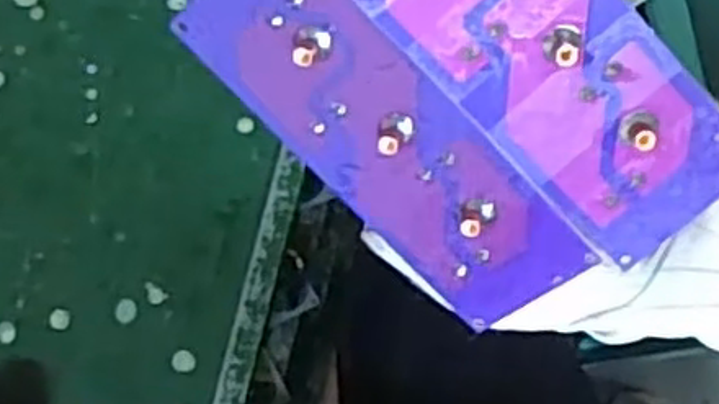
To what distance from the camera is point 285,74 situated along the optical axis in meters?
0.310

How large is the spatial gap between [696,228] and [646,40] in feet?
0.212

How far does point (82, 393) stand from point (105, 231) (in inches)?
4.29

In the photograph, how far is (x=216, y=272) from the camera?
28.29 inches

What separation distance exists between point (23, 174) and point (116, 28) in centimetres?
12.6

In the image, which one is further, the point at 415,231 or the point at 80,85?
the point at 80,85

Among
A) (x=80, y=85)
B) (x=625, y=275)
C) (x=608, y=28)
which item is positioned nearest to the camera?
(x=608, y=28)

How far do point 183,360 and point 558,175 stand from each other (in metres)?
0.445

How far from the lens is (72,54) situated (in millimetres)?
773

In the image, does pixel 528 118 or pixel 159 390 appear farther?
pixel 159 390

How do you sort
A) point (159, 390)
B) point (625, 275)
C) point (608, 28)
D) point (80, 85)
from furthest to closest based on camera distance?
1. point (80, 85)
2. point (159, 390)
3. point (625, 275)
4. point (608, 28)

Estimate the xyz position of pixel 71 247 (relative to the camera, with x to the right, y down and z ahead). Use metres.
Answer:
(-0.196, 0.031, 0.730)

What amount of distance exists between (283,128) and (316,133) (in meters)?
0.011

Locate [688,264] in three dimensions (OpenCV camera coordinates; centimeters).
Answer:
(10.2, 1.9, 31.5)

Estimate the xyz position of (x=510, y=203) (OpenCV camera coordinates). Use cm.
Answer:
(4.5, 0.0, 30.9)

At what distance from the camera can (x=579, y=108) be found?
11.56 inches

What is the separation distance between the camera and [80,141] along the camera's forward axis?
75.2cm

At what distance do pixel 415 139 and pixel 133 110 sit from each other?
0.486 m

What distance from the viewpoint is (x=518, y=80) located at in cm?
29.0

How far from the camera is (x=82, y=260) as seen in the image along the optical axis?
0.725m

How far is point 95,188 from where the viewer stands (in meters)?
0.740

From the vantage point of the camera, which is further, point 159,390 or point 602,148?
point 159,390

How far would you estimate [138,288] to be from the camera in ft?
2.350
